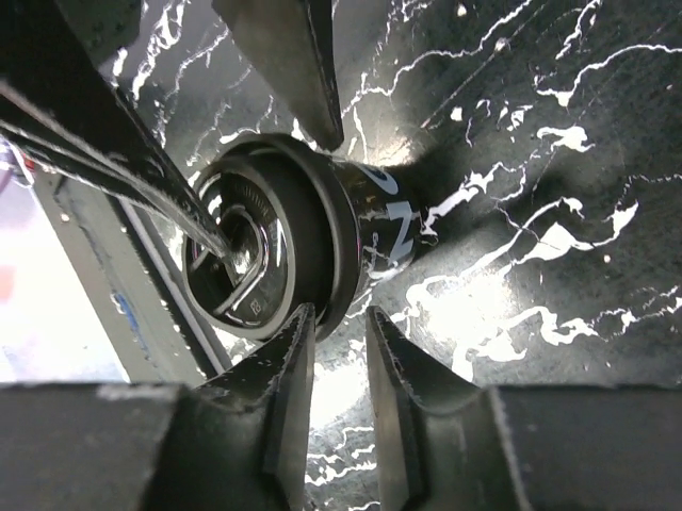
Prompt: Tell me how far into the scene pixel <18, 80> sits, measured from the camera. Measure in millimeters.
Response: 85 mm

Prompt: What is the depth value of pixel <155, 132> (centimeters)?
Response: 35.5 cm

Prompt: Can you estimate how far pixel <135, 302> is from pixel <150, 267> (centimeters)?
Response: 4.5 cm

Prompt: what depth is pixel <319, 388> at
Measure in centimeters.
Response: 29.8 cm

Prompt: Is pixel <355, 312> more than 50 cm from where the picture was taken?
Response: No

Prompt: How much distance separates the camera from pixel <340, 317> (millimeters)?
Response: 159 mm

